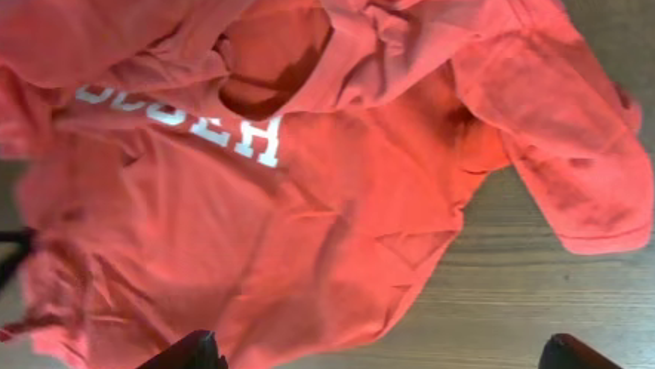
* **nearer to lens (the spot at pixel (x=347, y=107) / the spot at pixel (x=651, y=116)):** the spot at pixel (x=651, y=116)
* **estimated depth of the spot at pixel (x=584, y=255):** 293 mm
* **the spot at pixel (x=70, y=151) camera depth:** 428 mm
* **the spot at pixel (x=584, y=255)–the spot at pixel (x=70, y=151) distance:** 410 mm
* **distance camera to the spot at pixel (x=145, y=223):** 415 mm
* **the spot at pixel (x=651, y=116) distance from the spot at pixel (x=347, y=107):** 189 mm
